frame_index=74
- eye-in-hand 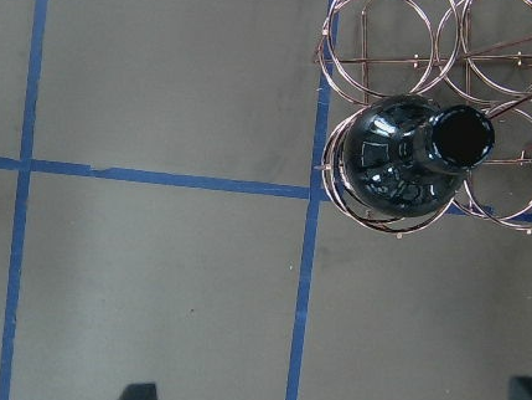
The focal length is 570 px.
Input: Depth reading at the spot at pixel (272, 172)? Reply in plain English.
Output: I'd estimate 18.9in.
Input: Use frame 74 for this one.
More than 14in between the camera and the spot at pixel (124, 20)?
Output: yes
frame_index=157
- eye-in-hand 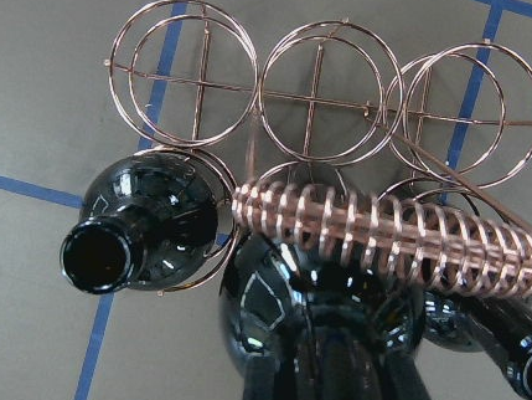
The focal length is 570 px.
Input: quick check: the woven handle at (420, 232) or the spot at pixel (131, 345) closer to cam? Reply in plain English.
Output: The woven handle at (420, 232) is nearer.
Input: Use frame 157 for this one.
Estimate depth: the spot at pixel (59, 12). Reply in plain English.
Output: I'd estimate 17.0in.
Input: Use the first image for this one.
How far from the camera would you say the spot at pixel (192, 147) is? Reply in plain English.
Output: Close to 19.0in.
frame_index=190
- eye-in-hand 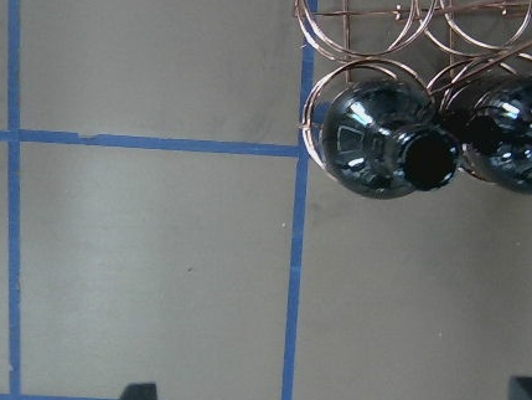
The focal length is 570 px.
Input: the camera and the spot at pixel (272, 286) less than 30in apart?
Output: yes
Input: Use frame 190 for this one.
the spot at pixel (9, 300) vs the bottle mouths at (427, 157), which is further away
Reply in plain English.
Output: The spot at pixel (9, 300) is the more distant one.
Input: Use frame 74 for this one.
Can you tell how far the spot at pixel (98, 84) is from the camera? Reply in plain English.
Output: I'd say 18.9in.
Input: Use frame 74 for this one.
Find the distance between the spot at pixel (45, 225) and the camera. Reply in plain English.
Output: Estimated at 19.3in.
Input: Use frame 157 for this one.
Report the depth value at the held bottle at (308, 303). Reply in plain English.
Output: About 6.5in.
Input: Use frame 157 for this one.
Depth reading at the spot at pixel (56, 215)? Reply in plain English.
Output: 18.0in, roughly.
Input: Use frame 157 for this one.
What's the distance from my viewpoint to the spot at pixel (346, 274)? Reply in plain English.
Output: It's 6.9in away.
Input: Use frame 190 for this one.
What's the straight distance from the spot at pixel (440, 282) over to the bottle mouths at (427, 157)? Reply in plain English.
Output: The distance is about 11.4in.
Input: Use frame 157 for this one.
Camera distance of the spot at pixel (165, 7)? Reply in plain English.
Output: I'd say 17.0in.
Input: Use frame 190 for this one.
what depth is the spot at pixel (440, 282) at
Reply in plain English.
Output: 19.7in, roughly.
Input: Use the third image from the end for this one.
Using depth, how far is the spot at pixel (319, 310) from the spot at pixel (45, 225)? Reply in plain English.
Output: I'd say 9.5in.
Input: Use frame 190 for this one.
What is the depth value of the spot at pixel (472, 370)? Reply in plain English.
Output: That's 20.2in.
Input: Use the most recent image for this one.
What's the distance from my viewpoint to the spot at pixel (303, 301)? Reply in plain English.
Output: About 20.0in from the camera.
